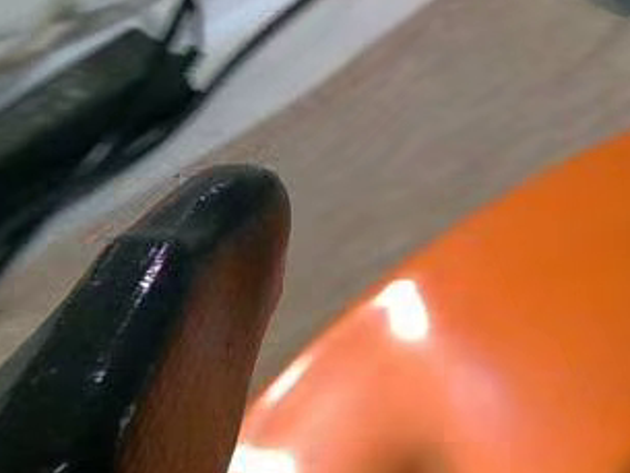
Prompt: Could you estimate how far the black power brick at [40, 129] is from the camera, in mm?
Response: 394 millimetres

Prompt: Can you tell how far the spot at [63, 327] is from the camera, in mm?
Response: 73 millimetres

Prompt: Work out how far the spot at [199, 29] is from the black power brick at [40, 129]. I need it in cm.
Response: 9.8 centimetres

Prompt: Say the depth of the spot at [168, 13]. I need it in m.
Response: 0.425 metres

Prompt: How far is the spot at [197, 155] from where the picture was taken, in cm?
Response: 38.7 centimetres

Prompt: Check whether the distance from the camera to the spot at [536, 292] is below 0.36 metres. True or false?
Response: true

